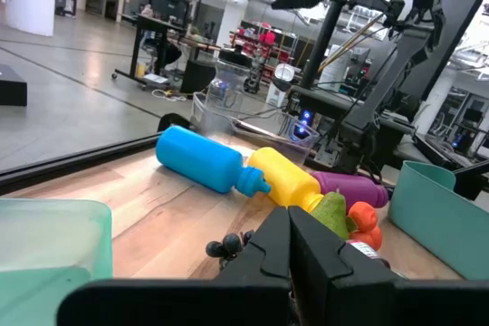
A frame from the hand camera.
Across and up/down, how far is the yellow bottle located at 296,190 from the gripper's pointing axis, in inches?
1.7 in right, 5.5 in down.
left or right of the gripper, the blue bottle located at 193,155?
Left.
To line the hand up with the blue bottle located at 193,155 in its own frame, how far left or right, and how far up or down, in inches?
4.8 in left, 3.5 in down.
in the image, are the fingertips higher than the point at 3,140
No.
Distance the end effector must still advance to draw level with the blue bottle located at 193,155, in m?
Approximately 0.350 m.
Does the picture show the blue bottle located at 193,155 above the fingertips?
Yes.
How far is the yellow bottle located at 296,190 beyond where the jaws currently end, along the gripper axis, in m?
Approximately 0.325 m.
